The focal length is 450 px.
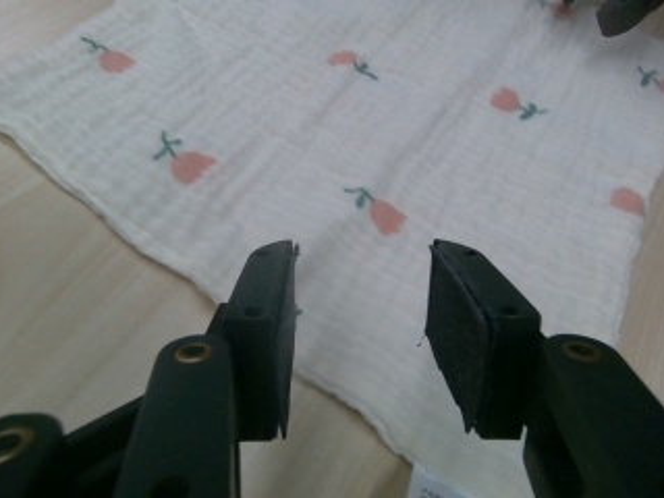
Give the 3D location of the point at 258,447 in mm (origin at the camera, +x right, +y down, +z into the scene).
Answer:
(-23, 61, 137)

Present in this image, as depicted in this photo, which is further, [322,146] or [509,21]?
[509,21]

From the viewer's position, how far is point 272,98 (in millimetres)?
209

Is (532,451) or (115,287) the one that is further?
(115,287)

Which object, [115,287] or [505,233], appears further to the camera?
[505,233]

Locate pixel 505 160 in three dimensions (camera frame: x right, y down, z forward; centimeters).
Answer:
(7.9, -4.0, 20.8)

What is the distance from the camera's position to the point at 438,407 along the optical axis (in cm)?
15.0

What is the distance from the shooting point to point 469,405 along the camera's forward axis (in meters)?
0.079

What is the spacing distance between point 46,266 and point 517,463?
0.173 meters

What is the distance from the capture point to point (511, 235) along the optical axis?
0.188 m

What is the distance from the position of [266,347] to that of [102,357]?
0.319 ft

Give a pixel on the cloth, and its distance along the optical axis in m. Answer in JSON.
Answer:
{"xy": [420, 133], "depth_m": 0.210}

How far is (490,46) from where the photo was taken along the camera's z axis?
0.248m

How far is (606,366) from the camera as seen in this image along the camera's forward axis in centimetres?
6.5

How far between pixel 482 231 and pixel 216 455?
0.522ft

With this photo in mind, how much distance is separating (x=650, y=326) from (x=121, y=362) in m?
0.194

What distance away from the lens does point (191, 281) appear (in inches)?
6.31

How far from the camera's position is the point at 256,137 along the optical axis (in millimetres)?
196
